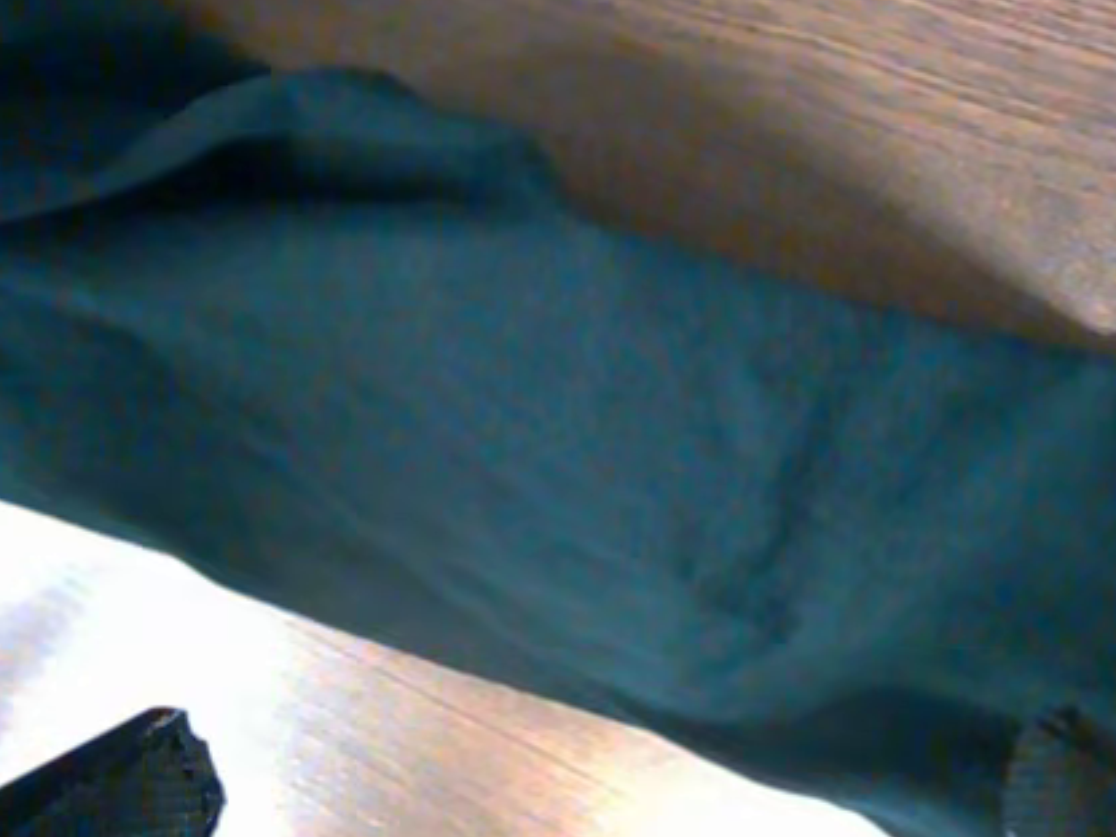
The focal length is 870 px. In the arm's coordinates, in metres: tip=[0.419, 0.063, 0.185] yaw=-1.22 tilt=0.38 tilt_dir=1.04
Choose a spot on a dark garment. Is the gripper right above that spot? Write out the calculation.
Dark garment: pixel (205, 296)
Spot straight below the gripper: (753, 475)
Gap right in the image ≈ -0.182 m
Gap up in the image ≈ 0.054 m
Image right, in the arm's axes = (cos(yaw), sin(yaw)) = (cos(-1.22), sin(-1.22)) = (0.344, -0.939)
Image up, in the arm's axes = (-sin(yaw), cos(yaw)) = (0.939, 0.344)
Move = gap right × image right + gap up × image up = -0.182 × (0.344, -0.939) + 0.054 × (0.939, 0.344) = (-0.012, 0.189) m
Target = tip + move = (0.419, 0.063) + (-0.012, 0.189) = (0.407, 0.252) m
Distance to move = √((-0.012)² + 0.189²) = 0.189 m
Lined up (within 0.02 m)? 0.189 ≥ 0.02, so no
